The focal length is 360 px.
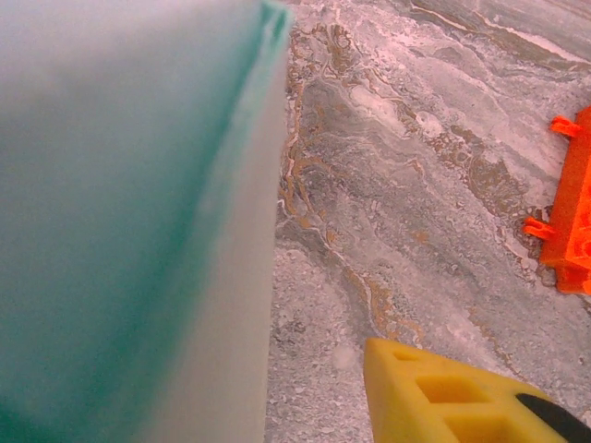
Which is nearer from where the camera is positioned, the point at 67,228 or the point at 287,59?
the point at 67,228

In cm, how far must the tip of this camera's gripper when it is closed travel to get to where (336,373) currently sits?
9.5

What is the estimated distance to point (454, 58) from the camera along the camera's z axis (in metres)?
0.214

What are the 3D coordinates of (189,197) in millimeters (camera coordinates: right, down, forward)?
(-51, -12, 173)

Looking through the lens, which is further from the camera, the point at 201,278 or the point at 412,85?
the point at 412,85

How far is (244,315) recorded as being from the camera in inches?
6.78

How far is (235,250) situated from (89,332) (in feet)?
0.231

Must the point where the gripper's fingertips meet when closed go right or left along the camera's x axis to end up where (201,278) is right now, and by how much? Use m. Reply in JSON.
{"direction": "left", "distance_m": 0.045}

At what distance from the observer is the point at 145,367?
151mm

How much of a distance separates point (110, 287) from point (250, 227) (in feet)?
0.224

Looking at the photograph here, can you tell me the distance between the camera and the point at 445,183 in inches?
7.84

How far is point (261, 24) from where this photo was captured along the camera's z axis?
208 mm

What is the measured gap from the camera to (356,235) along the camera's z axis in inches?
7.52

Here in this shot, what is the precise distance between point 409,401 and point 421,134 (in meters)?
0.171

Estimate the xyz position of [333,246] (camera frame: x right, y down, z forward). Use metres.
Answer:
(0.019, 0.013, 0.189)

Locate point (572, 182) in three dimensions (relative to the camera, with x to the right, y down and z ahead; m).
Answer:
(0.148, -0.021, 0.192)

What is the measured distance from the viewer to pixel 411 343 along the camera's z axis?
18.2 centimetres

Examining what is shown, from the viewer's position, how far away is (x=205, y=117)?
184 millimetres

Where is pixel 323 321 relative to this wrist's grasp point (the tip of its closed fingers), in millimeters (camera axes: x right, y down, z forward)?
(13, 15, 89)

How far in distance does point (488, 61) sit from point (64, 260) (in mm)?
253

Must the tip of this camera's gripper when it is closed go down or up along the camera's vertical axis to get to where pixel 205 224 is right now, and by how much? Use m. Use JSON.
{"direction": "up", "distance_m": 0.034}

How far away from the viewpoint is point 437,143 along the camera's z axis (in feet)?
0.667

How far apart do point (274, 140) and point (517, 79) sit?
0.495ft

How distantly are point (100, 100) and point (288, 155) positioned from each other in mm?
100
